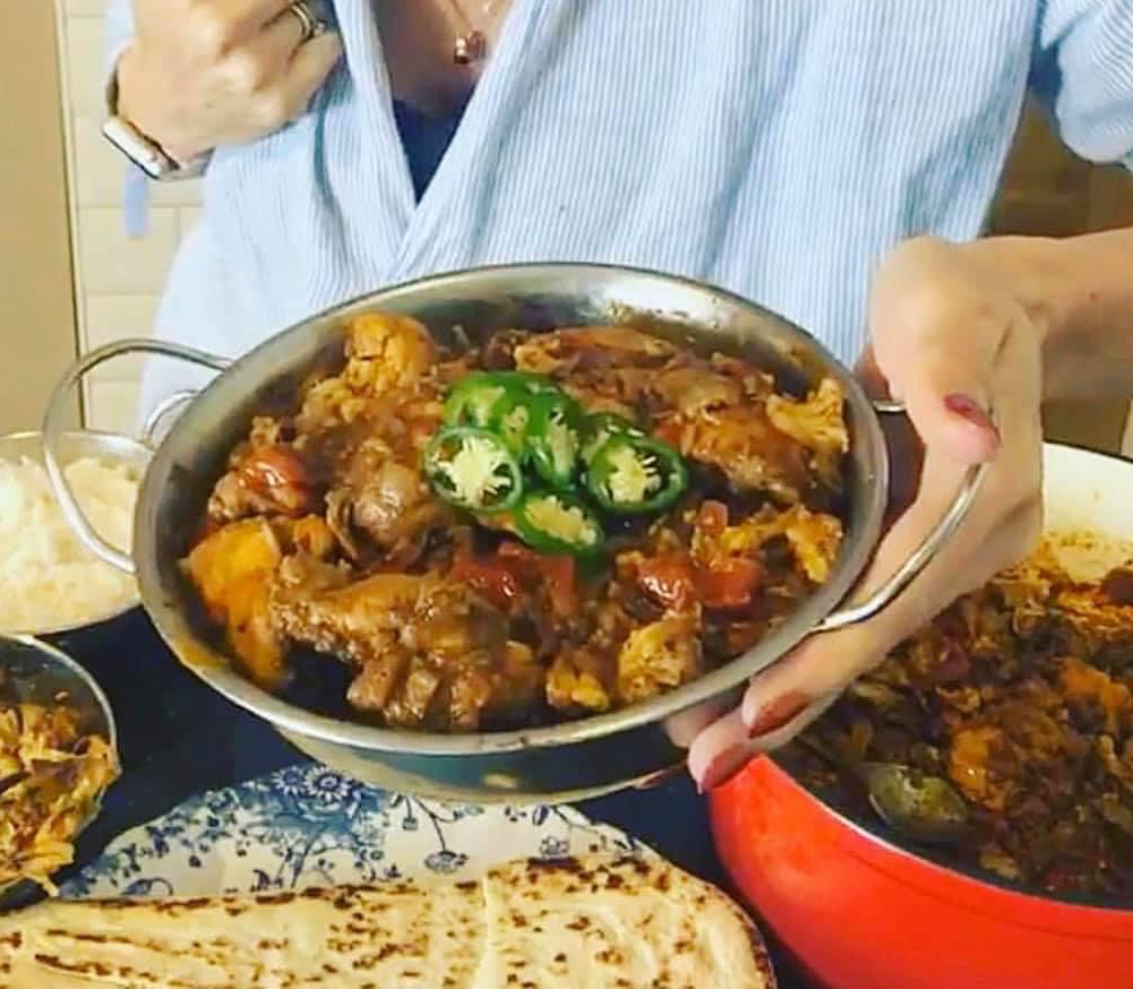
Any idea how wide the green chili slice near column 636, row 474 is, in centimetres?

2.6 cm.

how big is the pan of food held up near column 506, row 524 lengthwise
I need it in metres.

0.228 m.

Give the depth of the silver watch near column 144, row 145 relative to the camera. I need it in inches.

44.2 in.

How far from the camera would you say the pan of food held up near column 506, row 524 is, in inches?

30.7 in.

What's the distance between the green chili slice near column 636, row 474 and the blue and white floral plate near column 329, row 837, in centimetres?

23.5 cm.

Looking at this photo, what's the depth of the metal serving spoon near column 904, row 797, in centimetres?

88.5 cm.

